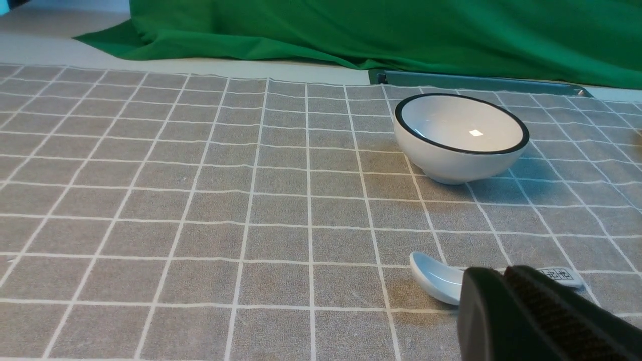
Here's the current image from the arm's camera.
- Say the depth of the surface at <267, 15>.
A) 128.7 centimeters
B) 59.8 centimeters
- B
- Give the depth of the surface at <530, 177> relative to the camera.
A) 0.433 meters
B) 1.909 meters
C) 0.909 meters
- A
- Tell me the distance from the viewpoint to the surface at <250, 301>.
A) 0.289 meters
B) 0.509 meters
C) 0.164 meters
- A
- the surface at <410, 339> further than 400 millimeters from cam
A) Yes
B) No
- B
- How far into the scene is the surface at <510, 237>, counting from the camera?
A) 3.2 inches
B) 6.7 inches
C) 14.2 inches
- C
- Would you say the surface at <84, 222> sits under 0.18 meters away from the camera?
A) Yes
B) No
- B
